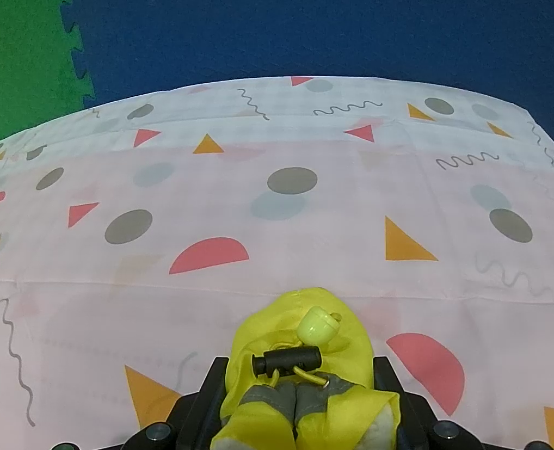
Distance of the surface at x=150, y=384 from the lens?
1) 11.4 centimeters
2) 17.0 centimeters
1)
Distance of the surface at x=438, y=267 from the lens?
1) 26.7 centimeters
2) 48.2 centimeters
3) 14.8 centimeters
3)
Distance of the yellow fleece-lined bootie at x=264, y=332 from the lens?
1) 18.7 centimeters
2) 10.9 centimeters
2)
Distance of the surface at x=299, y=420 from the lens?
1) 7.4 centimeters
2) 3.7 centimeters
1)
Distance of the patterned tablecloth at x=301, y=216 from the lens?
1) 18.1 centimeters
2) 10.6 centimeters
1)
